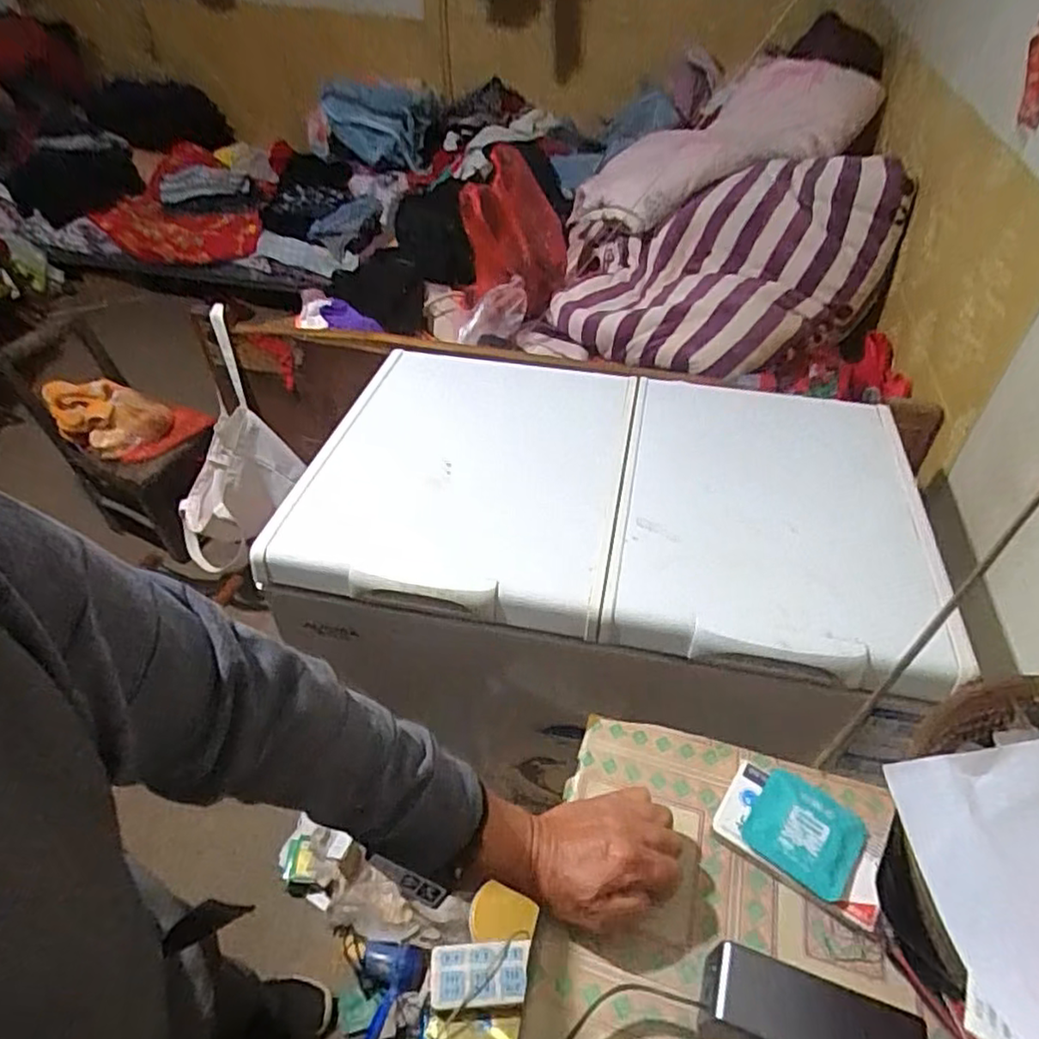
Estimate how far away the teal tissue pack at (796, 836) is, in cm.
52.7
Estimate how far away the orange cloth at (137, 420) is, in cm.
167.1
